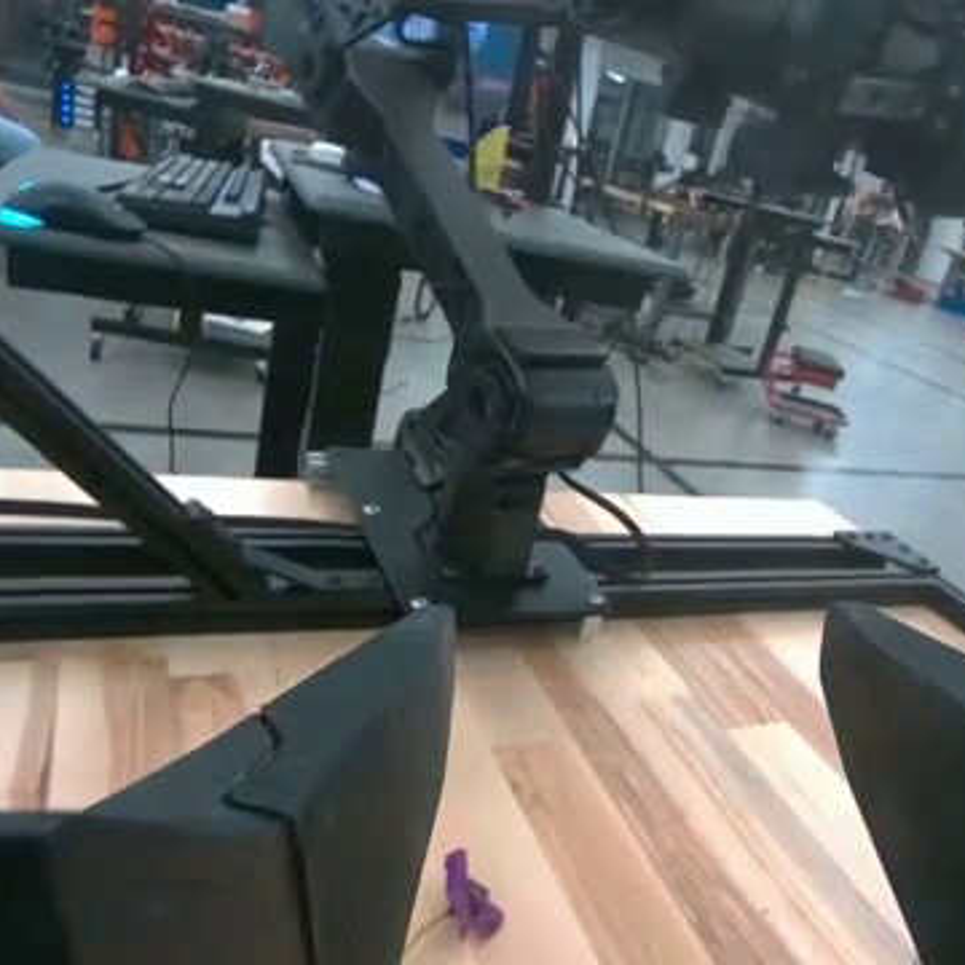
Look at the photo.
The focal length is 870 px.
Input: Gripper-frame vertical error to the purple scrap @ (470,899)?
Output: Down 19.9 cm.
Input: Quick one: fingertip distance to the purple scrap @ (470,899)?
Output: Approximately 25.3 cm.
